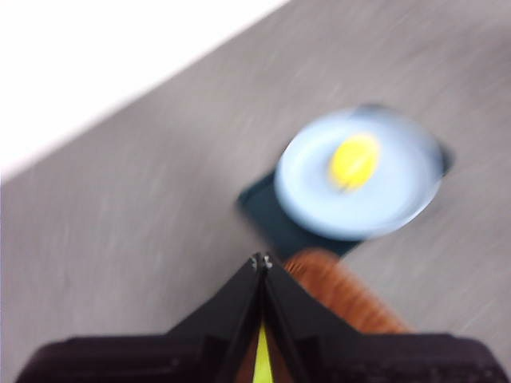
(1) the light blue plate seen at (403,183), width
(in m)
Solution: Roughly 0.232m.
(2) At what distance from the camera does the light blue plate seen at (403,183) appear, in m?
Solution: Roughly 0.483m.
